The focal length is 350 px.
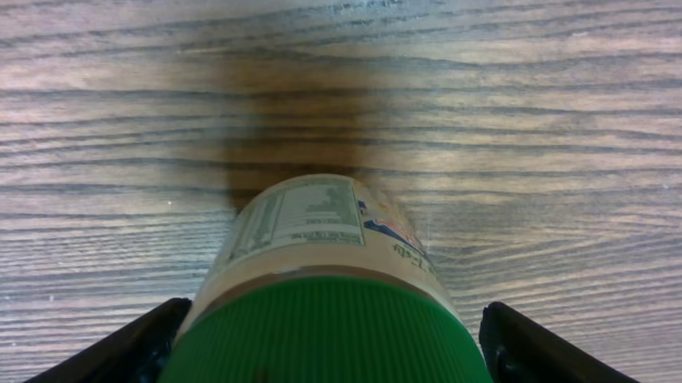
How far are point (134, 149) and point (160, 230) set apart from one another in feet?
0.097

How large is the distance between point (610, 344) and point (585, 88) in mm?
117

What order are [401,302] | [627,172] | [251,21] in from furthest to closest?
[627,172], [251,21], [401,302]

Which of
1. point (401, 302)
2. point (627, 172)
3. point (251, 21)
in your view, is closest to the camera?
point (401, 302)

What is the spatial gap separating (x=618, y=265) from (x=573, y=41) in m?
0.092

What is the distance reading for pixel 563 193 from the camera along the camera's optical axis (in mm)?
127

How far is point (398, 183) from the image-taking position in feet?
0.400

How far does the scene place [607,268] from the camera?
14.0cm

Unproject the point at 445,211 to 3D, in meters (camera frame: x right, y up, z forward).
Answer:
(0.038, -0.007, 0.127)

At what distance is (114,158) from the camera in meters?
0.113

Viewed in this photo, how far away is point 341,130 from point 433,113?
3.0 cm

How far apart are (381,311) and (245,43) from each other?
85mm

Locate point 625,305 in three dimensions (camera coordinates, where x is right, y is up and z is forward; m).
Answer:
(0.120, -0.048, 0.148)

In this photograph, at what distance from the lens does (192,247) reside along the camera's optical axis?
0.413 ft

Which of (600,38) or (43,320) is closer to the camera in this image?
(600,38)

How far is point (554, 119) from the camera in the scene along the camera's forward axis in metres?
0.117

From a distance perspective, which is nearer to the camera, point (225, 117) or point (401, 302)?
point (401, 302)

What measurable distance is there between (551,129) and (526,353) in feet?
0.257

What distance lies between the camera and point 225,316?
0.208ft

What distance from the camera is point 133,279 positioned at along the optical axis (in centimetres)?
12.9

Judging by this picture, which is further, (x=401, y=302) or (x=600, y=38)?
(x=600, y=38)

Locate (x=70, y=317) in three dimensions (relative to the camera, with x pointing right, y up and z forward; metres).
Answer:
(-0.104, -0.048, 0.133)

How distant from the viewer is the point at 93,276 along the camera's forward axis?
5.03 inches
